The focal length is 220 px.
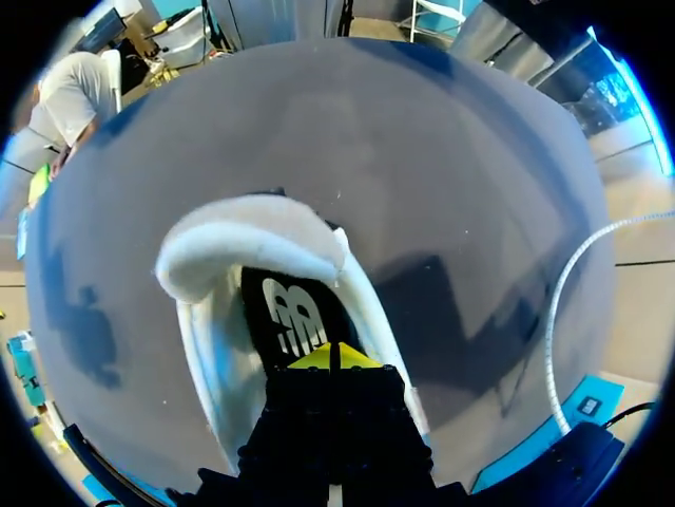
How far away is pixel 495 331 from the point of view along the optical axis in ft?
0.563

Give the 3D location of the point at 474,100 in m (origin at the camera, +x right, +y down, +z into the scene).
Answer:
(0.175, -0.200, 0.189)

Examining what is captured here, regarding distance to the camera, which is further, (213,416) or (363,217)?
(363,217)

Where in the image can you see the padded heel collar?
(237, 248)

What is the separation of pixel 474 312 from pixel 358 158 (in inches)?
6.66

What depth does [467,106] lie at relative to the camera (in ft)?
0.612

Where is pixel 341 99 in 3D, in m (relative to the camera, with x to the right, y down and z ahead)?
(0.005, -0.152, 0.174)

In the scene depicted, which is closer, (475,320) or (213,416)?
(213,416)

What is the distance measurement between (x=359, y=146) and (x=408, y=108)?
0.255 ft

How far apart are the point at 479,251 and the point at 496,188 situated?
0.076m

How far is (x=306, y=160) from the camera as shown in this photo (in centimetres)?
16.8

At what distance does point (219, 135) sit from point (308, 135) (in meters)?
0.085

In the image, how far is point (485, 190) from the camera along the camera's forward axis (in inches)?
7.07

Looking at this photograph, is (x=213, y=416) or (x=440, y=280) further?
(x=440, y=280)

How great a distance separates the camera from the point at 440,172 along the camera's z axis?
176 millimetres

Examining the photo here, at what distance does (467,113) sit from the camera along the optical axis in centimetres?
18.5

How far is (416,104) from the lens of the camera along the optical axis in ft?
0.591

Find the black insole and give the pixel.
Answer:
[288, 313]

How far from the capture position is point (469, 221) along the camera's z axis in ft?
0.576
